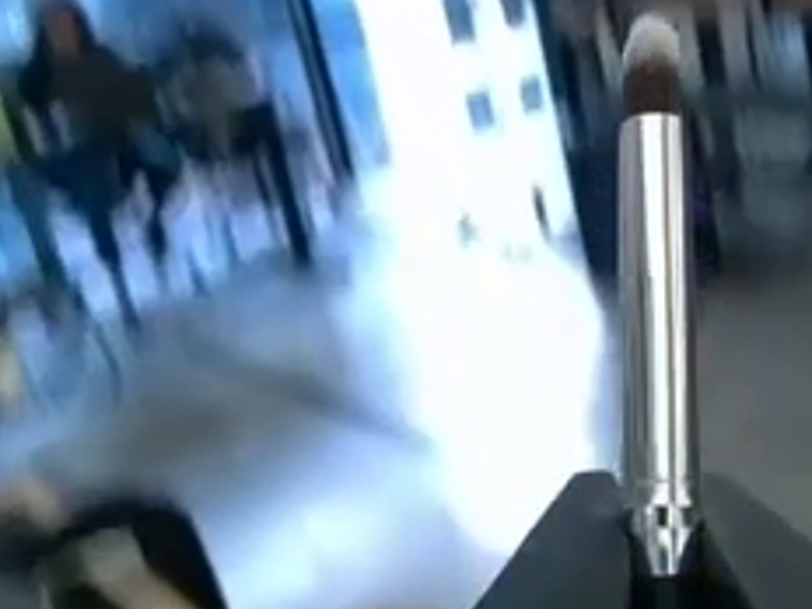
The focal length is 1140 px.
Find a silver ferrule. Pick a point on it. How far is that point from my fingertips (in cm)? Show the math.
Where the fingertips would meet: pixel (671, 531), depth ≈ 10.9 cm
Silver ferrule: pixel (656, 141), depth ≈ 10.1 cm
Ahead = object depth - fingertip depth = 10.1 - 10.9 = -0.8 cm
Right of the fingertips ≈ -0.2 cm
Down from the fingertips ≈ -3.6 cm
Total distance = √(ahead² + right² + down²) = √((-0.8)² + (-0.2)² + (-3.6)²) = 3.7 cm
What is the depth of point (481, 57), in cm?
451.3
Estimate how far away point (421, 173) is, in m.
4.817
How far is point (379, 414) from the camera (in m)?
2.981
